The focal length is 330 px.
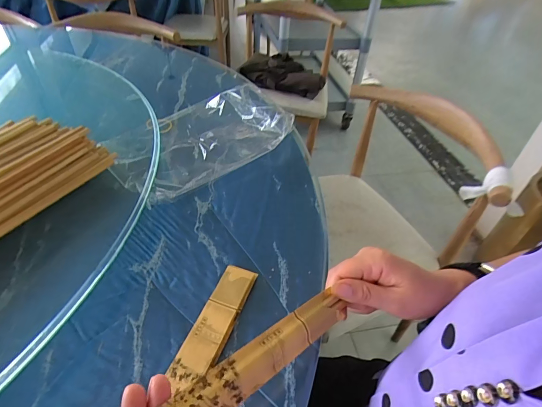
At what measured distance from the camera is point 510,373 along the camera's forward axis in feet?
0.59

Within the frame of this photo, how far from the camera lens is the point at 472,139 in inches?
28.25

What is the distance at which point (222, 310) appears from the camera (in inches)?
12.72

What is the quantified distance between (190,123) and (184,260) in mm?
283

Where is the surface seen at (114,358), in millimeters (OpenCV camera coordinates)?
(-141, 138, 297)

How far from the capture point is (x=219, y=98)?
0.57 meters

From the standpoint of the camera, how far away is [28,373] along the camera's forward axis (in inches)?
11.20

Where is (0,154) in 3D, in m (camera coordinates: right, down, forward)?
(-0.333, -0.061, 0.407)

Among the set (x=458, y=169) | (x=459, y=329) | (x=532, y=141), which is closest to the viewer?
(x=459, y=329)

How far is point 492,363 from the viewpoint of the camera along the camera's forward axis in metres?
0.19

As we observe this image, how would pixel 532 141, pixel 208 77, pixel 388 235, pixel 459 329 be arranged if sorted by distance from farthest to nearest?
pixel 532 141
pixel 388 235
pixel 208 77
pixel 459 329

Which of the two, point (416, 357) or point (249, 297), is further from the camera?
point (249, 297)

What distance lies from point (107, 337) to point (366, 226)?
2.224 feet

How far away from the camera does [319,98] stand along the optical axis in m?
1.35

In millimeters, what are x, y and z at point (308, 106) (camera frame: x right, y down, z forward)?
(152, -396, 1353)

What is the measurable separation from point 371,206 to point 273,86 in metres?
0.76

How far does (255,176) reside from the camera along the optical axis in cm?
49.8

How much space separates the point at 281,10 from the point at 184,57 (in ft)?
3.26

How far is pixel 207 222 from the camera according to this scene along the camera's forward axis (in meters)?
0.42

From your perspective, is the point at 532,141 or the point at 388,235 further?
the point at 532,141

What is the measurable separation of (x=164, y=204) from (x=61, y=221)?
123 millimetres

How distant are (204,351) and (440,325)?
0.20 metres

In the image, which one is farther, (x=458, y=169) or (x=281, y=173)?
(x=458, y=169)
